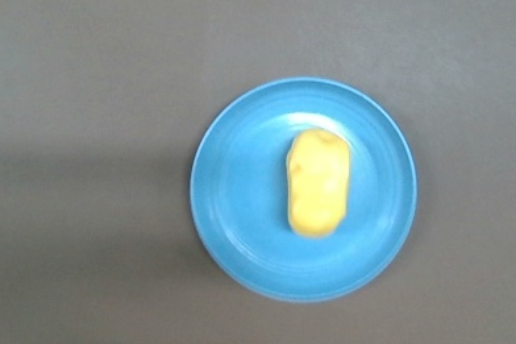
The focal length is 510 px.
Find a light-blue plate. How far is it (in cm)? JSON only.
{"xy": [240, 182], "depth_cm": 46.4}
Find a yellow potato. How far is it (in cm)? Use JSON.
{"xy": [319, 156], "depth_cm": 42.7}
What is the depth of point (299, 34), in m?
0.451
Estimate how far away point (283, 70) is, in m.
0.456
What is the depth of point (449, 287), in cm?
48.0
